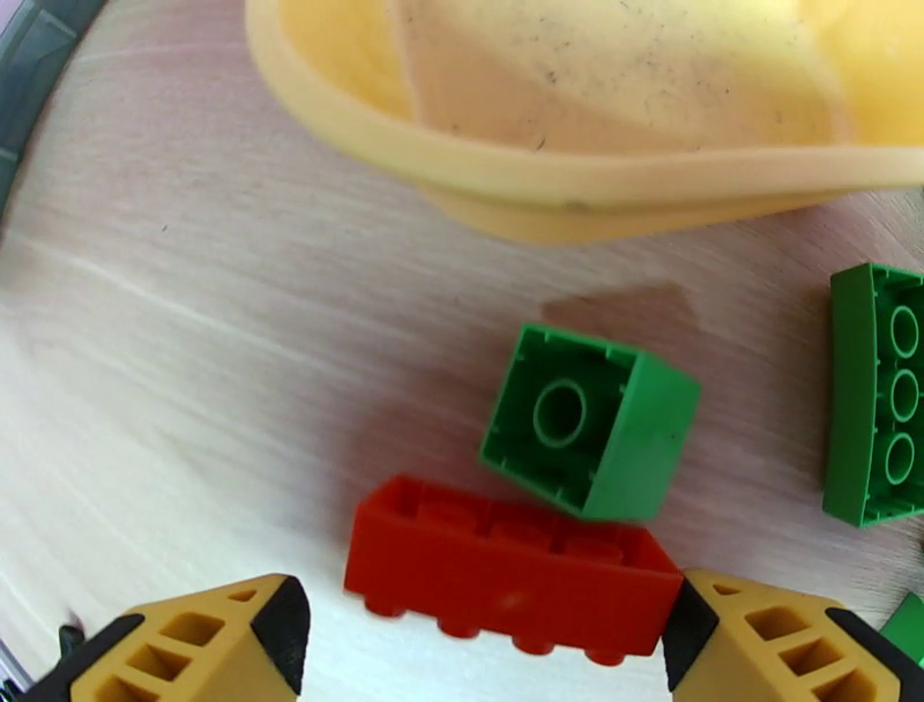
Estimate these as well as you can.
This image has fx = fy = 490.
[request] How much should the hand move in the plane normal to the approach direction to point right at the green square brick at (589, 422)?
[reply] In gripper coordinates, pointing the fingers straight at the green square brick at (589, 422) calls for a shift of 0.7 inches to the right and 1.4 inches up.
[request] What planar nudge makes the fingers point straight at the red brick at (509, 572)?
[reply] 0.2 inches to the right and 0.6 inches up should do it.
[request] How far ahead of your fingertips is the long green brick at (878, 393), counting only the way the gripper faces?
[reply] 0.6 inches or so.
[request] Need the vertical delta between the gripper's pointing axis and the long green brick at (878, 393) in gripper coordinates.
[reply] That's 1.5 inches up, gripper frame.
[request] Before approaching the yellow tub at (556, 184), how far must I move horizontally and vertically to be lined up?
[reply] The move is 0.2 inches to the right and 3.1 inches up.
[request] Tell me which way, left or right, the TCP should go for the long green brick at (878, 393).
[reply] Hmm, right.
